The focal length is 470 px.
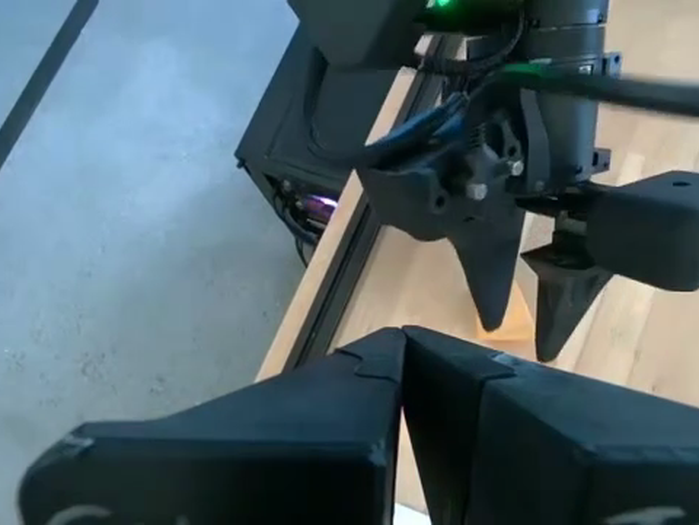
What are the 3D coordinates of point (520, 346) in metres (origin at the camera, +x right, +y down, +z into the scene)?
(0.115, 0.057, 0.315)

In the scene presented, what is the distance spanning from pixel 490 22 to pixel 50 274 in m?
1.35

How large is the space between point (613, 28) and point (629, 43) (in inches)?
0.71

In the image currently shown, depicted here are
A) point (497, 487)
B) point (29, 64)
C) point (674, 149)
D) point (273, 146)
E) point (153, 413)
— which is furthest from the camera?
point (29, 64)

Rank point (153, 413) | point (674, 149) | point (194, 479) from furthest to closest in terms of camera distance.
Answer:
point (153, 413)
point (674, 149)
point (194, 479)

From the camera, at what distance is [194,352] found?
3.760 ft

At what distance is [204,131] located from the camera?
132.2 centimetres

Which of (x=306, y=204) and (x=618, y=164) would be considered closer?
(x=618, y=164)

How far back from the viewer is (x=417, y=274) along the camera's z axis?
13.29 inches

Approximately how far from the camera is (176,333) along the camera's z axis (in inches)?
45.82

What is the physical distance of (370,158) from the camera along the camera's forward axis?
0.636 ft

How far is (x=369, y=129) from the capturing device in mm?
753

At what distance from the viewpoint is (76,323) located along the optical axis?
3.925 feet

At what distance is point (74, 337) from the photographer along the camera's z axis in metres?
1.19

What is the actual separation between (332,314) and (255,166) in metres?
0.52

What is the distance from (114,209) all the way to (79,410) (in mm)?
520

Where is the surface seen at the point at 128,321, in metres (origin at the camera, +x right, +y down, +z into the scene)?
(-0.552, 0.148, 1.185)

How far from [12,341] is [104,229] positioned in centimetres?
35.7

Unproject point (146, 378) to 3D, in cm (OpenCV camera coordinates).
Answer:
(-49.0, 28.0, 113.9)

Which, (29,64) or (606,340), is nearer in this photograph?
(606,340)

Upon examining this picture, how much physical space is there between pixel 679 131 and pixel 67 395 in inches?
51.11

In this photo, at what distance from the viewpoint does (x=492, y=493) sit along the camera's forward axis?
59mm

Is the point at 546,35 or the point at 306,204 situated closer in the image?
the point at 546,35
